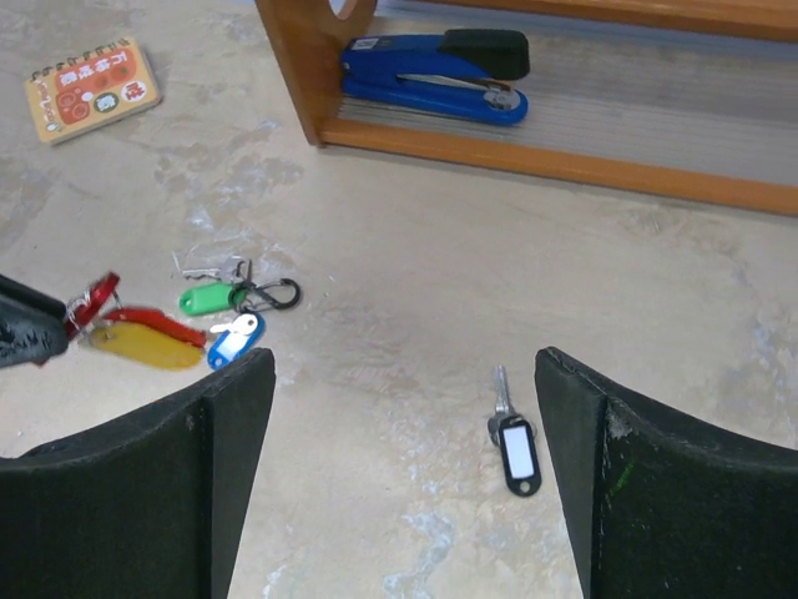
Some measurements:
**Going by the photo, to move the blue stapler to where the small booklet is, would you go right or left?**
Left.

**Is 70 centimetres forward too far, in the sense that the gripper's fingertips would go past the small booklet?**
Yes.

